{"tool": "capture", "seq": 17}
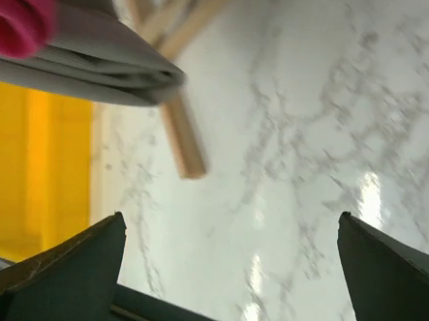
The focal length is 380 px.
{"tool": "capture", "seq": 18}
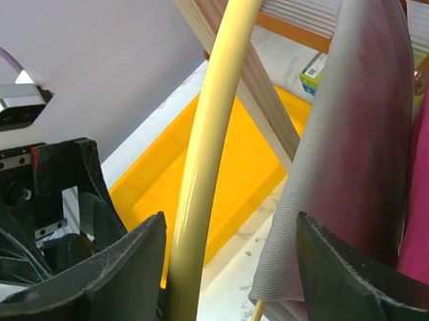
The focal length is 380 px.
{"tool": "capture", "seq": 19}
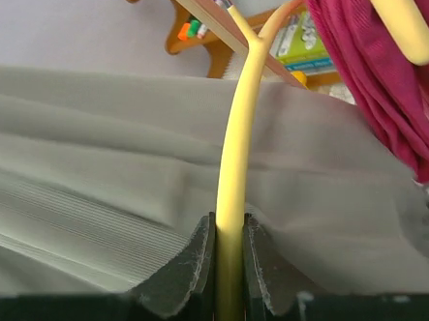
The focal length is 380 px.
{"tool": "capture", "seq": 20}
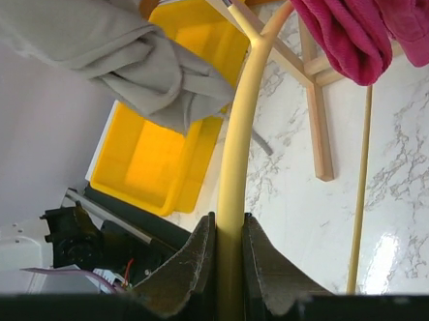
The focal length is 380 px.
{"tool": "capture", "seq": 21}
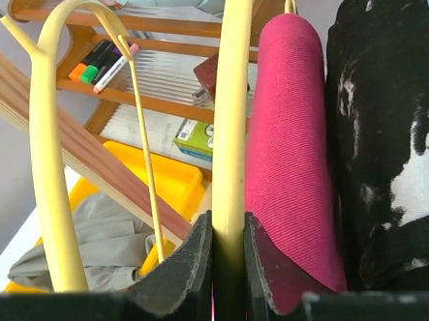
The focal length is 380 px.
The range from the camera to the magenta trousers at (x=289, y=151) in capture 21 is 201 mm.
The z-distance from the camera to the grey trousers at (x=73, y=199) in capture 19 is 161 mm.
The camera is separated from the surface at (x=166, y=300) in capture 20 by 72 mm.
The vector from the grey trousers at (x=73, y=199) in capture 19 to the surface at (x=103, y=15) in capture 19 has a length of 820 mm.
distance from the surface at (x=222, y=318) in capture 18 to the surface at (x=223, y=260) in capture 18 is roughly 91 mm
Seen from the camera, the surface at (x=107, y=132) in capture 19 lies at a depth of 172 mm.
